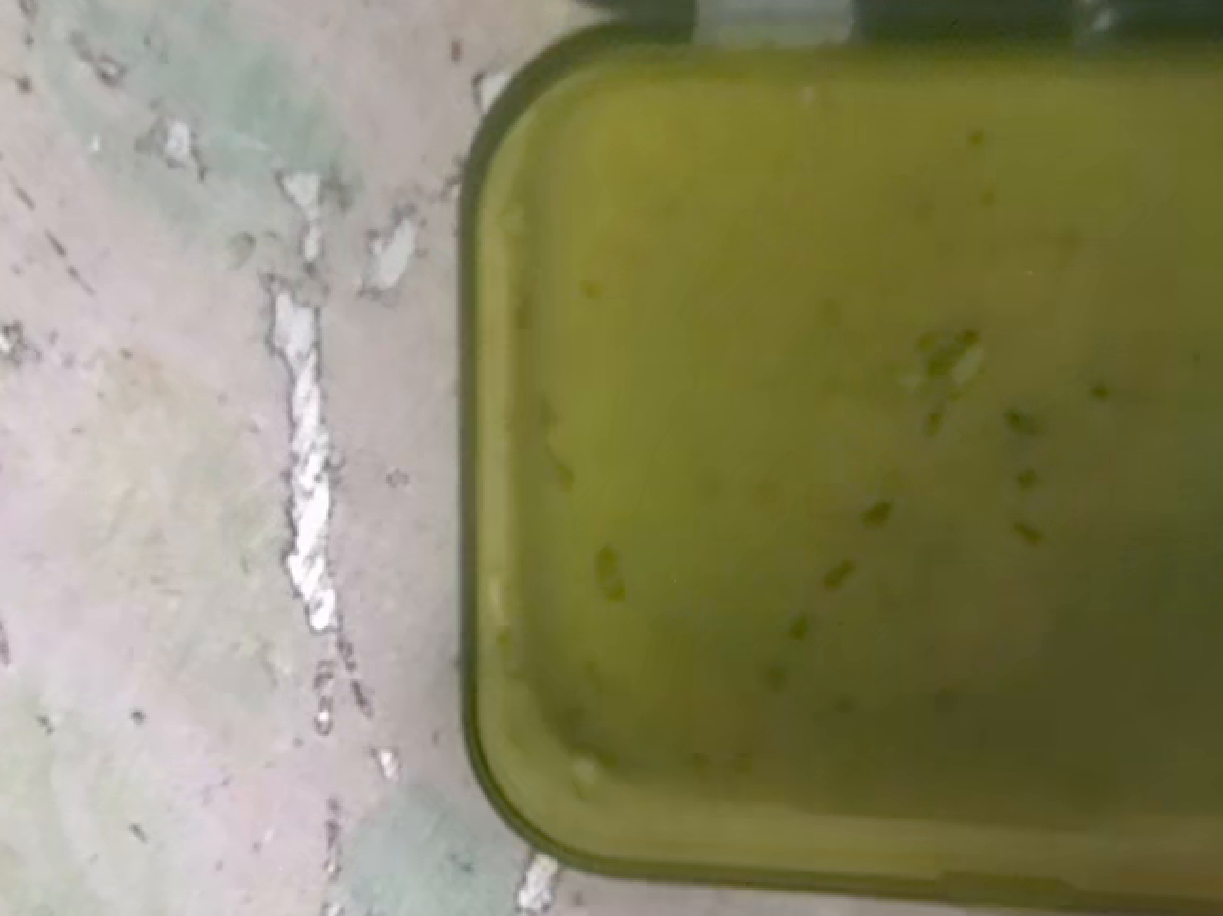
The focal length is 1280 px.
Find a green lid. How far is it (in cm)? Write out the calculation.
Pixel: (1100, 447)
Endpoints: (1118, 50), (1118, 911)
Size in pixels = 911 - 50 = 861 px
Real size ≈ 7.5 cm
Depth = focal length · real size / size in pixels = 1280 · 7.5 / 861 = 11.1 cm
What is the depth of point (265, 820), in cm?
13.7
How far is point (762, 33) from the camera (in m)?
0.110
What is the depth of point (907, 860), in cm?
12.7
